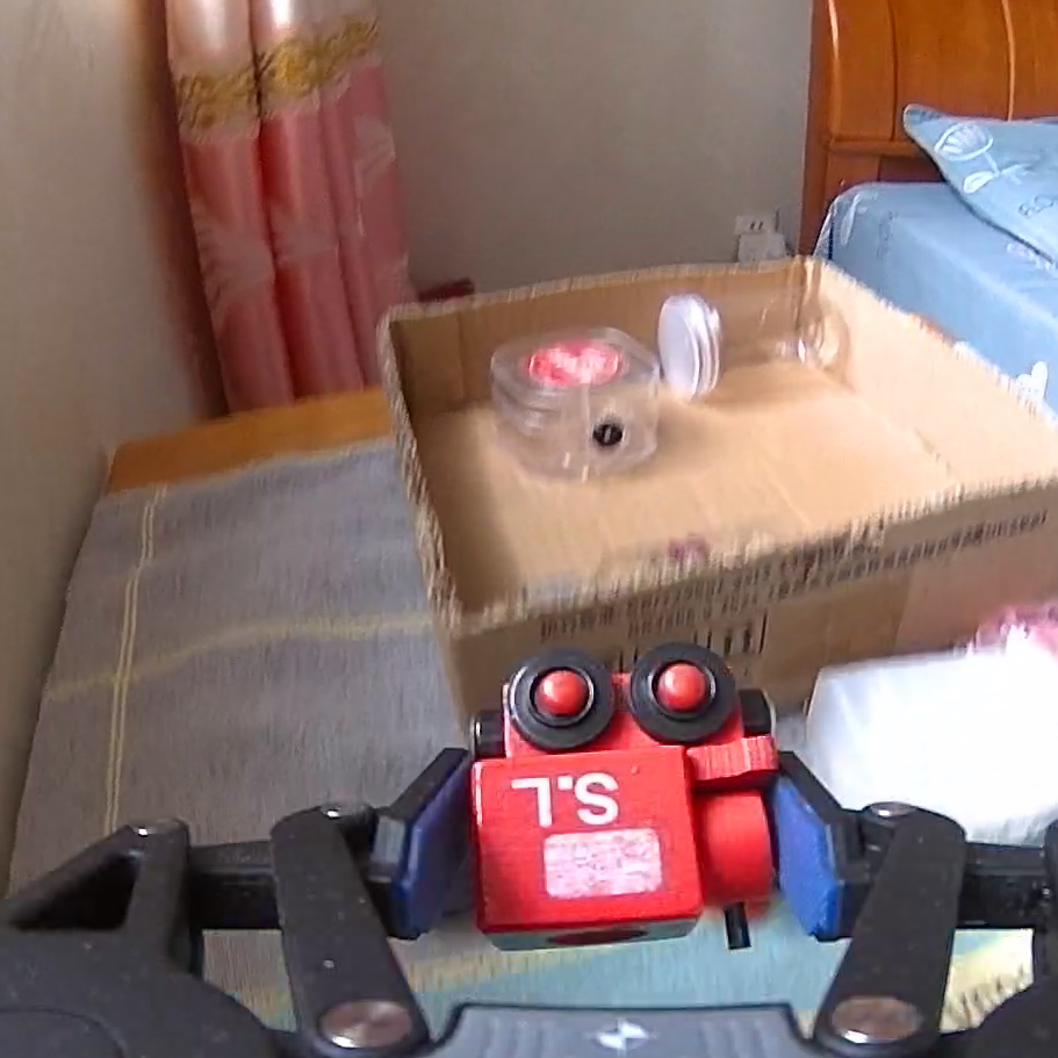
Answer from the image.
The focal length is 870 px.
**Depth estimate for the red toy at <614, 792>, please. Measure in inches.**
The red toy at <614, 792> sits about 5.0 in away.

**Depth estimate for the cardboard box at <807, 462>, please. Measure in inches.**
The cardboard box at <807, 462> sits about 16.1 in away.

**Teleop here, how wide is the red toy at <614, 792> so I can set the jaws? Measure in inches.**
Somewhere near 1.8 in.

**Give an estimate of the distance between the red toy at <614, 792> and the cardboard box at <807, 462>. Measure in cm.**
It comes to 30.8 cm.

